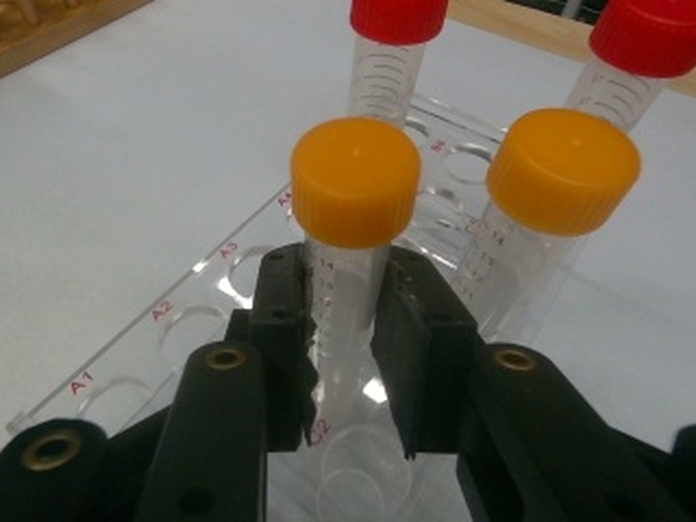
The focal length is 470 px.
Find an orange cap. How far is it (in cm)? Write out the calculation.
Pixel: (355, 166)
Opposite edges: (356, 118), (356, 246)
Apparent size = 246 - 118 = 128 px
Physical size ~ 1.7 cm
Distance from the camera = focal length * physical size / apparent size = 470 * 1.7 / 128 = 6.2 cm
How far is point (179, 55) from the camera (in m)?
0.315
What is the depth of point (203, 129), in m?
0.268
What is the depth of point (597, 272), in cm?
20.5
